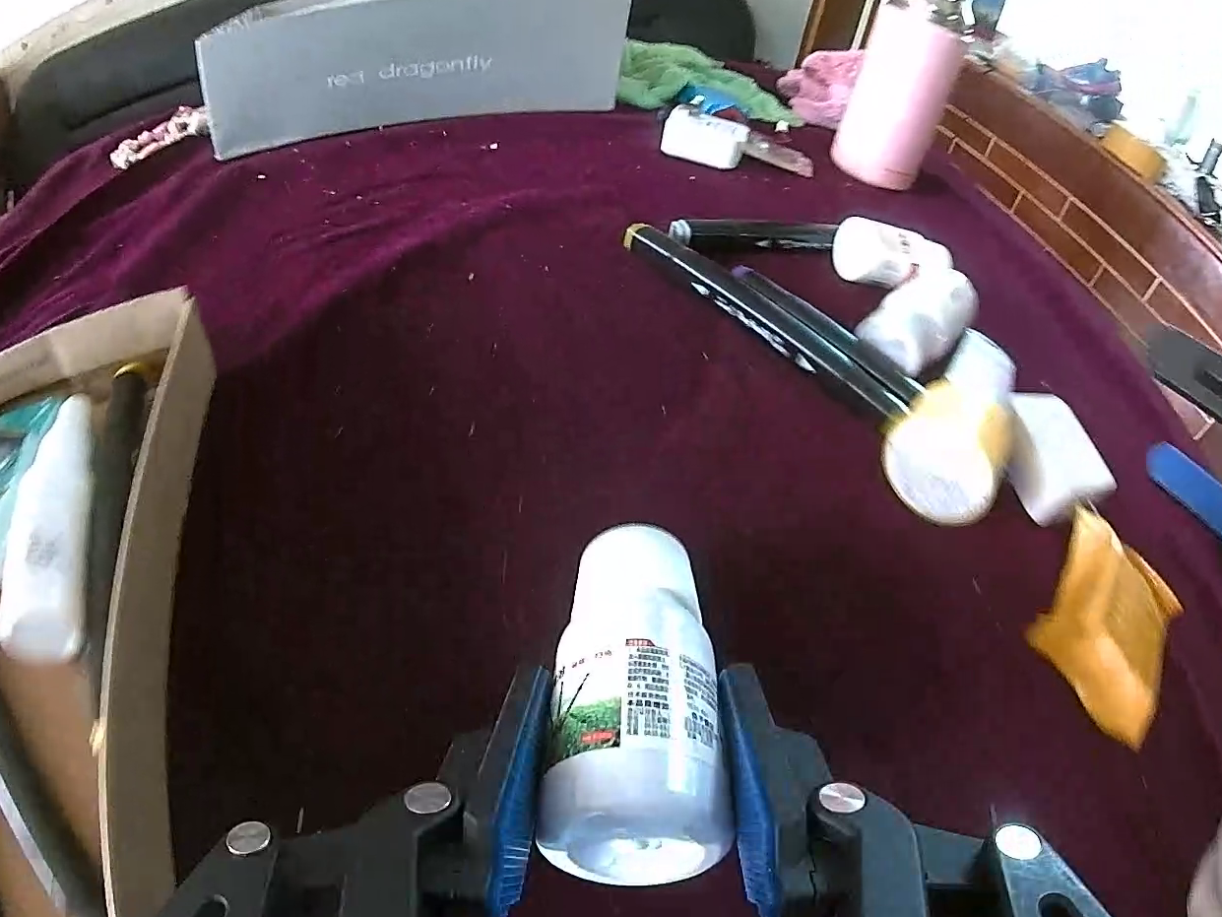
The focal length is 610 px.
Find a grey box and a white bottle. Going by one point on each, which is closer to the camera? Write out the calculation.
Grey box: pixel (431, 45), depth: about 26.5 cm
White bottle: pixel (634, 793), depth: about 8.6 cm
Depths: 8.6 < 26.5
Closer to the camera: white bottle
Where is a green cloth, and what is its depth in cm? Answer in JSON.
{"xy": [656, 72], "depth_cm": 37.6}
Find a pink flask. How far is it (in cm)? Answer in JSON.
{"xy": [913, 59], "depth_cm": 26.4}
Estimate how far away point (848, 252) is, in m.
0.253
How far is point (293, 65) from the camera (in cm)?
24.1
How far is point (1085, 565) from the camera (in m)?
0.157
